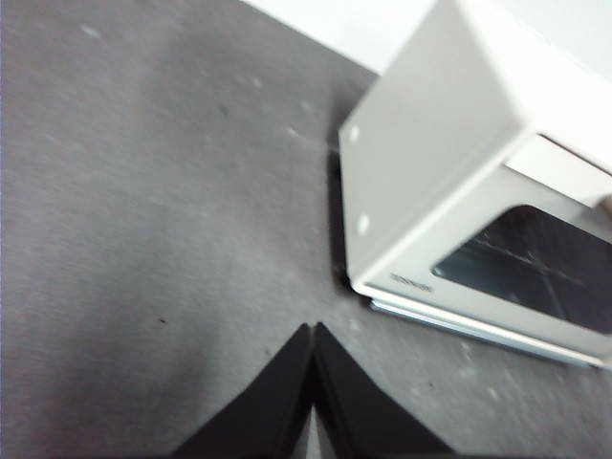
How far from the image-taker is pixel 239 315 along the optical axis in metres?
0.310

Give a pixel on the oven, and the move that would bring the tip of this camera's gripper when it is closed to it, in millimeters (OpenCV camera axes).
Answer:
(458, 183), offset (87, -58, 141)

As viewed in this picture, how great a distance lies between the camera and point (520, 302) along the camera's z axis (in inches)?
14.31

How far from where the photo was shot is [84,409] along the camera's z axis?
0.230m

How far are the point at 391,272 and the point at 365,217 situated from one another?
2.00 inches

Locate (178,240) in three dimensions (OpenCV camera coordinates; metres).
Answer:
(-0.100, 0.008, 0.322)

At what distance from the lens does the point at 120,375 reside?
0.816 ft

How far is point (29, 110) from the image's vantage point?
0.327 metres

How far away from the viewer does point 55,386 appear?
0.753 feet

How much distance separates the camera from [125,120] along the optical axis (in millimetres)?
369

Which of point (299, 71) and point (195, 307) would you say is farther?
point (299, 71)

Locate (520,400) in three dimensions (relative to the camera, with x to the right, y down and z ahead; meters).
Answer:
(0.190, 0.156, 0.399)

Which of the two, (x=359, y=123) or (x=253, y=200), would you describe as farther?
(x=359, y=123)

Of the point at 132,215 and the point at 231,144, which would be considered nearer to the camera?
the point at 132,215

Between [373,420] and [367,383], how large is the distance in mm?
13

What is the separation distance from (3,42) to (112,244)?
0.693ft

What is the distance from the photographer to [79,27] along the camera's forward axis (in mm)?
414

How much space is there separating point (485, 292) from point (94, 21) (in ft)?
1.457
